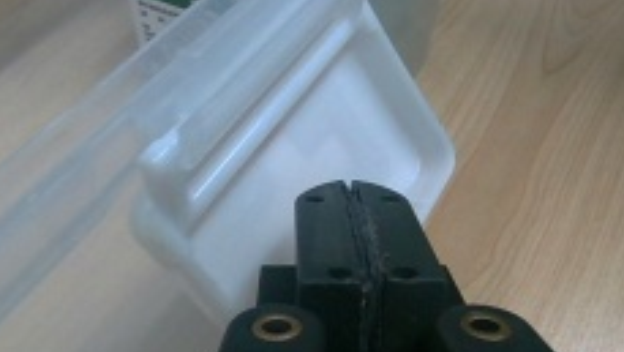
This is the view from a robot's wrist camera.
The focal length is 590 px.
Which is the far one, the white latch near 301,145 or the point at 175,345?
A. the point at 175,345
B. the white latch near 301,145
A
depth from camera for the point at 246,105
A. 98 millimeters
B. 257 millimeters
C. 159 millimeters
A
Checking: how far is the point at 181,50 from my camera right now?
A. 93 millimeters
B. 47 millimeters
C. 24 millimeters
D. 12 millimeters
A
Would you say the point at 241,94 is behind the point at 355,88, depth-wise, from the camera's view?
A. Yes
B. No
B
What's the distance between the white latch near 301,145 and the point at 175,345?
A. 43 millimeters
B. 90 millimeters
B
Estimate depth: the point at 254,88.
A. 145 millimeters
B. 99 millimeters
B
